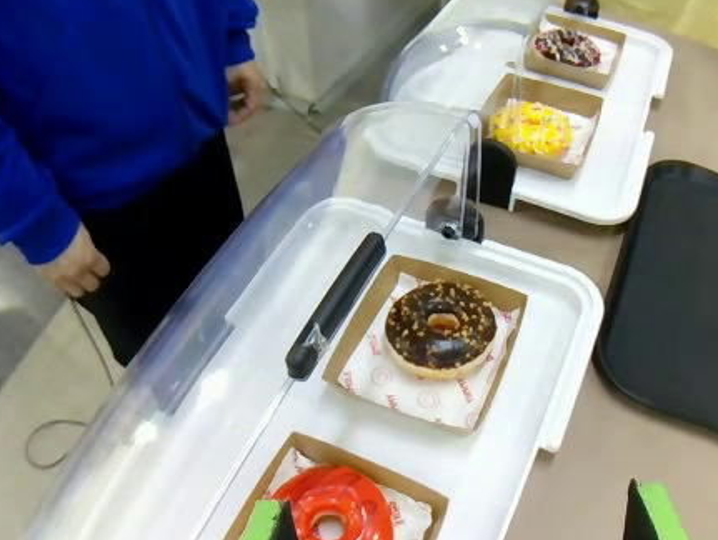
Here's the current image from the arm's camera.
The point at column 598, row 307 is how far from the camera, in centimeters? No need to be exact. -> About 51 cm.
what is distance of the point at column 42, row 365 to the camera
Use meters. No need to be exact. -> About 1.63 m.
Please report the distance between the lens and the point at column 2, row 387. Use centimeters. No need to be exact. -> About 159 cm.
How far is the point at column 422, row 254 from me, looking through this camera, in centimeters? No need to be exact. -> About 57 cm.
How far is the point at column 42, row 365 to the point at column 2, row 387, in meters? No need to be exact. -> About 0.15 m.
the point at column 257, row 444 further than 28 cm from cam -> Yes.
